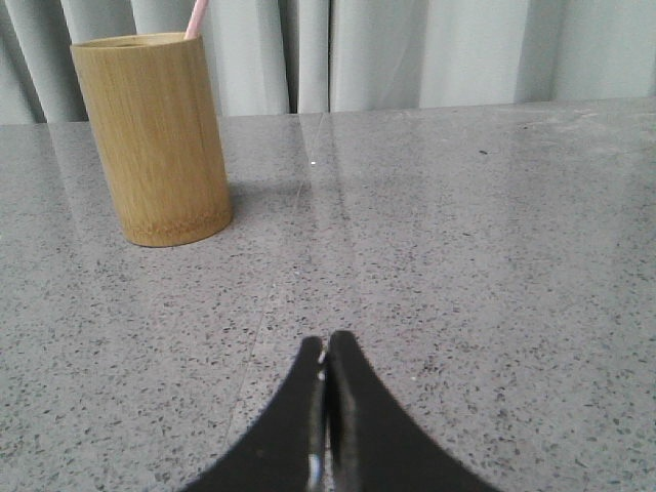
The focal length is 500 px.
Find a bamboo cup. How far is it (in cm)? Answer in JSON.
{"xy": [157, 139], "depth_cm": 30.7}
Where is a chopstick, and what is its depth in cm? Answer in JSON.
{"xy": [196, 16], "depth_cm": 31.3}
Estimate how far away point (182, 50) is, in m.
0.299
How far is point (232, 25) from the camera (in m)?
0.631
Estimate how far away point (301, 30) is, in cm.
62.3
